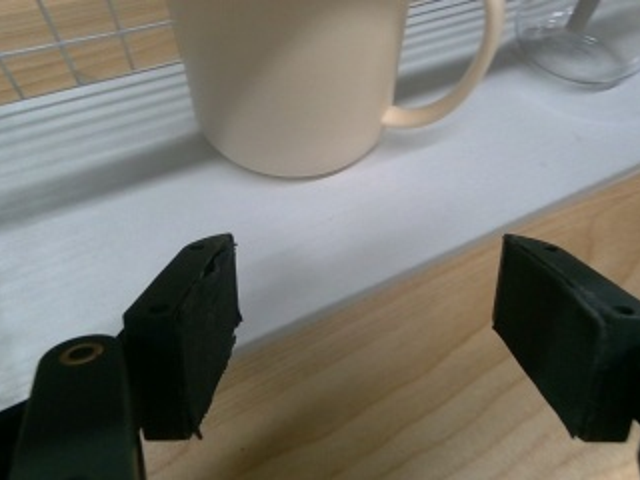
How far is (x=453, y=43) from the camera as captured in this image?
0.239 metres

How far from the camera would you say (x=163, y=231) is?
166 millimetres

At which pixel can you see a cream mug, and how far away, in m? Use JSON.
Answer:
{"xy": [301, 81], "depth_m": 0.140}

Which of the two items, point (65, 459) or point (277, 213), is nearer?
point (65, 459)

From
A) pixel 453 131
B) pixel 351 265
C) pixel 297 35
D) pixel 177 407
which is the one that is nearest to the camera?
pixel 177 407

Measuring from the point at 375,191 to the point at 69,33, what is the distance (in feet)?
0.692

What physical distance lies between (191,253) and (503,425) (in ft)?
0.401

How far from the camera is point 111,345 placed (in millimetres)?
66

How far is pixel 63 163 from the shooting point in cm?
18.3

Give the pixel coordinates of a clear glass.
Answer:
(601, 39)

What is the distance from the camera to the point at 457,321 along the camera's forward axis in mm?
167

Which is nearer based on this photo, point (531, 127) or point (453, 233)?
point (453, 233)

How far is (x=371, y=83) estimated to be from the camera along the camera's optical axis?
15.2 cm

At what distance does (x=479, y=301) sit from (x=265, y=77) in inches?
4.58

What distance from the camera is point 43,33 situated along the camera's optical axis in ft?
0.829

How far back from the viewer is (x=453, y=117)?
0.676ft

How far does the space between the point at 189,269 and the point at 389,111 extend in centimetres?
12.4

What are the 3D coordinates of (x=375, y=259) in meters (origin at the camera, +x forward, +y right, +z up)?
(0.163, 0.021, -0.007)

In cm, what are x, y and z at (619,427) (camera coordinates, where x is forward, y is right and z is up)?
(7.0, 4.9, -3.0)
